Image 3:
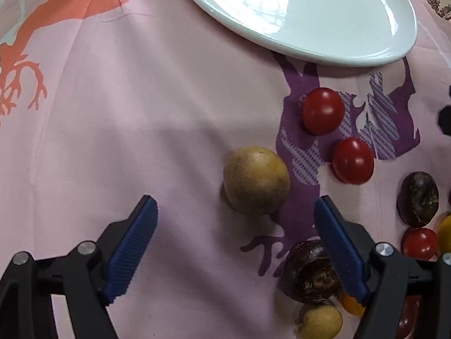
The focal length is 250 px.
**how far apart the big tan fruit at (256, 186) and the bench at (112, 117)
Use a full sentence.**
The estimated distance from the bench at (112, 117) to the big tan fruit at (256, 186) is 10.8 centimetres.

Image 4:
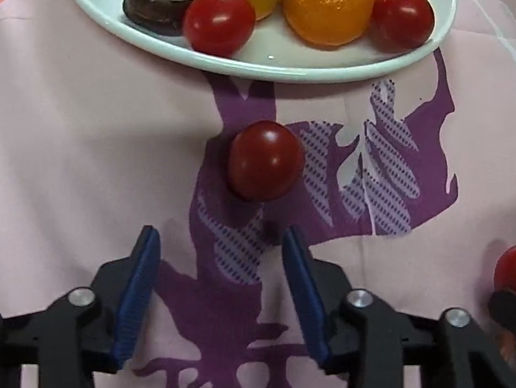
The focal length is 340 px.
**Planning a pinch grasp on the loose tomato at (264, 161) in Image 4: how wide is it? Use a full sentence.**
The real-world width of the loose tomato at (264, 161) in Image 4 is close to 3.0 centimetres.

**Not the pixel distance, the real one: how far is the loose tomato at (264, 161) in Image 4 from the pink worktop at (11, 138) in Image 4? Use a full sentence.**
Measured in 3D, the distance from the loose tomato at (264, 161) in Image 4 to the pink worktop at (11, 138) in Image 4 is 12.3 centimetres.

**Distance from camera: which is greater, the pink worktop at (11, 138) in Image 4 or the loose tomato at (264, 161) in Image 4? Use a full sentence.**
When the pink worktop at (11, 138) in Image 4 and the loose tomato at (264, 161) in Image 4 are compared by camera distance, the farther is the pink worktop.

